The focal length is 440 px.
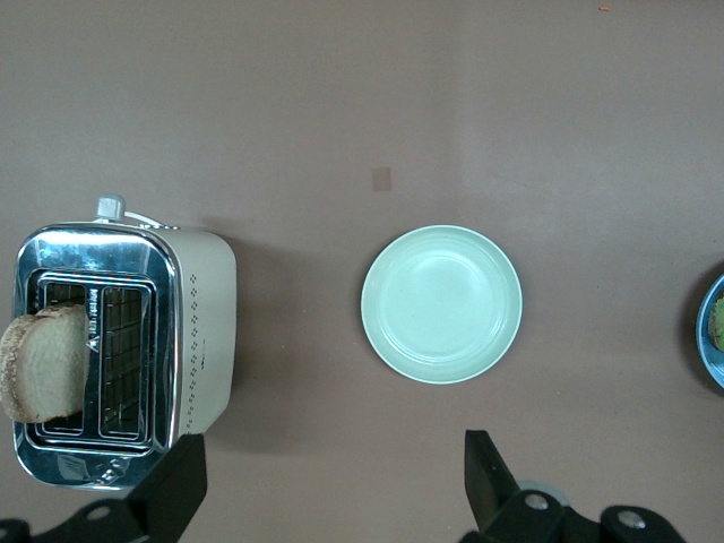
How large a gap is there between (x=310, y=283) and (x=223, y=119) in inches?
9.26

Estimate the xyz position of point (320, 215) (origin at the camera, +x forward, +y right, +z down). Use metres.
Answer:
(0.560, -0.057, -0.077)

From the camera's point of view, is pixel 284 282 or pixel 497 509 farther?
pixel 284 282

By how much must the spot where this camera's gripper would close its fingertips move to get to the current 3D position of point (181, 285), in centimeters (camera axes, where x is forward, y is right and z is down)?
(23.1, -15.6, -5.4)

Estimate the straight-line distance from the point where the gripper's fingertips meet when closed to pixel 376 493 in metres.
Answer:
0.482

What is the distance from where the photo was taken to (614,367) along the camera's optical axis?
1.868 feet

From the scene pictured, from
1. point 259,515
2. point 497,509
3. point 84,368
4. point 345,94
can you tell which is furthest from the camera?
point 259,515

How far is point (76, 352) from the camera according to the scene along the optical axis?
39.7 cm

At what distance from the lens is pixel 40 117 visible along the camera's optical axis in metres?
0.555

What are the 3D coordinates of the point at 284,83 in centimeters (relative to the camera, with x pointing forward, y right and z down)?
(54.8, -10.2, -24.3)

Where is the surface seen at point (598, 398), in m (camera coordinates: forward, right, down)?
(0.572, 0.307, 0.161)

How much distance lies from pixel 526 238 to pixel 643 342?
206mm

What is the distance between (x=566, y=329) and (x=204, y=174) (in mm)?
507

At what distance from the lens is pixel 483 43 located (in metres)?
0.542

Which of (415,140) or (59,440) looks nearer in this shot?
(59,440)

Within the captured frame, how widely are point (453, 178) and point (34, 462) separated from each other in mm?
532

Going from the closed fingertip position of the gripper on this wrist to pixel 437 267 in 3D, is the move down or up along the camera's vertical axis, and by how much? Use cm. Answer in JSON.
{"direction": "up", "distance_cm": 7.3}

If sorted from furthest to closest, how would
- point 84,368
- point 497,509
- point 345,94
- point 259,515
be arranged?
point 259,515
point 345,94
point 84,368
point 497,509

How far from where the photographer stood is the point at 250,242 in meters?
0.564

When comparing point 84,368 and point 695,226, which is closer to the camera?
point 84,368

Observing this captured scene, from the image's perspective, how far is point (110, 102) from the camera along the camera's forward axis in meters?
0.553

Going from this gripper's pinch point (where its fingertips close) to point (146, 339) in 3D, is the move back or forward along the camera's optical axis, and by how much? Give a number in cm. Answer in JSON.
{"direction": "forward", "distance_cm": 22.9}

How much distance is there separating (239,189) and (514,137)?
354 mm

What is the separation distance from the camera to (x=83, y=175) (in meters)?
0.560

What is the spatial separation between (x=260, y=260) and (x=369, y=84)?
0.262 metres

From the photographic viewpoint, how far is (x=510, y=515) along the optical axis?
0.329 ft

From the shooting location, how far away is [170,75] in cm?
54.9
